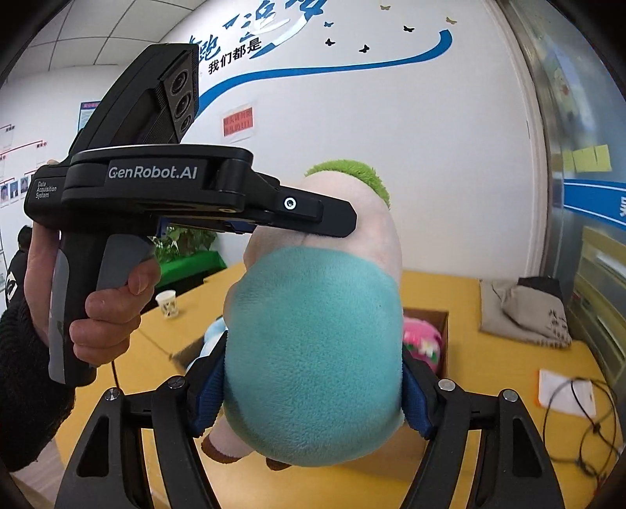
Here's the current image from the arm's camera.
I want the one farther from the camera, pixel x=301, y=304 or pixel x=424, y=408.

pixel x=301, y=304

Is pixel x=382, y=362 more distant from the camera than 1.4 inches?

yes

pixel x=439, y=85 vs pixel x=370, y=291, which is further away

pixel x=439, y=85

Where along the depth axis is pixel x=169, y=271, counting from the camera? Measure in inches. Number only.

45.6

